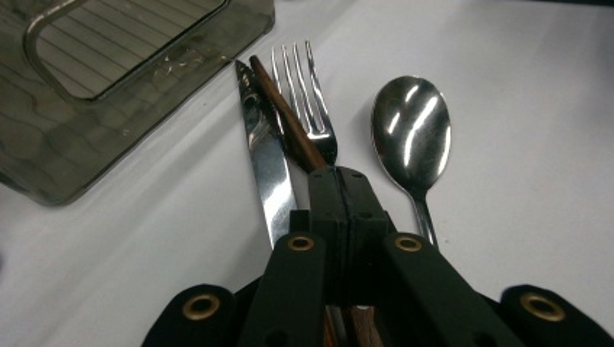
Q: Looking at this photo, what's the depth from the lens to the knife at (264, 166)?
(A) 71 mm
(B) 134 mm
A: (B)
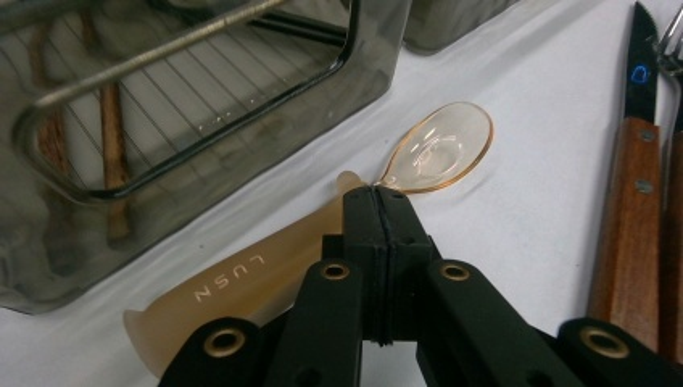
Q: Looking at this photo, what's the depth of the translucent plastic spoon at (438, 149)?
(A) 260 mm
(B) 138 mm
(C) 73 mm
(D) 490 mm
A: (B)
